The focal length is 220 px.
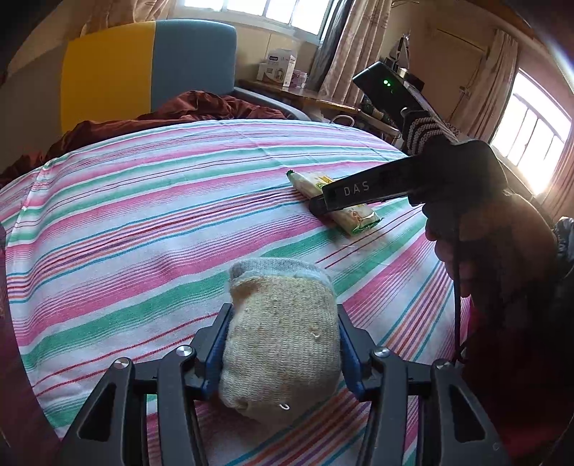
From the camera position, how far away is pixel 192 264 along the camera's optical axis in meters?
0.141

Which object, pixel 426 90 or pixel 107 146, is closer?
pixel 107 146

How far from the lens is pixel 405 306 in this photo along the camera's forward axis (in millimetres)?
158

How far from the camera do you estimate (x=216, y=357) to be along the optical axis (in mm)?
78

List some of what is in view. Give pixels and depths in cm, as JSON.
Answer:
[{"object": "rolled sock", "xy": [282, 336], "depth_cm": 8.2}, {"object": "striped sheet", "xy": [125, 222], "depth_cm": 14.9}]

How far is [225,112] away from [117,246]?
55.4 cm

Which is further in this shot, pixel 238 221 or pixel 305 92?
pixel 305 92

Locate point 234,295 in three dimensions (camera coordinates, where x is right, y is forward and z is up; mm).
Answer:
(-22, 100, -21)

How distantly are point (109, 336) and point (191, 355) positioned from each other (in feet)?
0.219

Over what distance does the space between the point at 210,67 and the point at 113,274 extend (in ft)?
3.086

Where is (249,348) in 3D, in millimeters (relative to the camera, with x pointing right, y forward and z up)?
(-13, 80, -39)

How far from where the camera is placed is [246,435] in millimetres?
78

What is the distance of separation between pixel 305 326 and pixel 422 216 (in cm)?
29.9

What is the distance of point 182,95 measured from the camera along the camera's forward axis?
1.396 ft

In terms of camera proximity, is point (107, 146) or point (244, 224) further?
point (107, 146)

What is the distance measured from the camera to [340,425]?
89 mm

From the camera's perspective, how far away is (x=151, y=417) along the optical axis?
6.9 centimetres

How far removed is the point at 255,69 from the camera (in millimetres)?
1007
